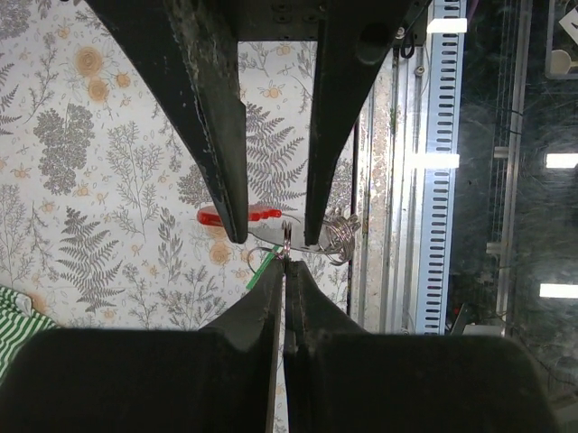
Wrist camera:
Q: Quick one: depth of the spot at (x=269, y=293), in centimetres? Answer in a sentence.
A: From the lens, the spot at (x=269, y=293) is about 9.9 cm away.
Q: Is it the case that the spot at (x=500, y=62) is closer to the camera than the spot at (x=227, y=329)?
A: No
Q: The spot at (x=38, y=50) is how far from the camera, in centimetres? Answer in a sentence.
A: The distance from the camera to the spot at (x=38, y=50) comes out to 48.3 cm.
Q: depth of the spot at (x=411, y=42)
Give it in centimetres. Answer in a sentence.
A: The range from the camera to the spot at (x=411, y=42) is 44.5 cm.
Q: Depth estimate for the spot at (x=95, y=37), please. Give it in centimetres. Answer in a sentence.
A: Along the camera's viewing axis, the spot at (x=95, y=37) is 47.7 cm out.
